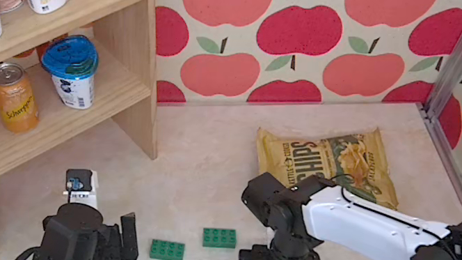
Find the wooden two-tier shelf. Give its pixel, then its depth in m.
(113, 10), 0.792 m
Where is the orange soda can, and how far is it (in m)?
(13, 93), 0.818 m
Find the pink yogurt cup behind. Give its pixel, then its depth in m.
(13, 1), 0.760 m
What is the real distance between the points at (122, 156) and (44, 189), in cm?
18.6
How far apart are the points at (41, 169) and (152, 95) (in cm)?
31.5
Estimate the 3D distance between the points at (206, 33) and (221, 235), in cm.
44.5
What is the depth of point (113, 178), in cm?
111.5
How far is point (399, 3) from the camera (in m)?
1.07
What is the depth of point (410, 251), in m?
0.53
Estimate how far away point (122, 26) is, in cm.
92.9
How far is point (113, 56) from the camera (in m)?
1.02
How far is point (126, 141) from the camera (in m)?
1.17
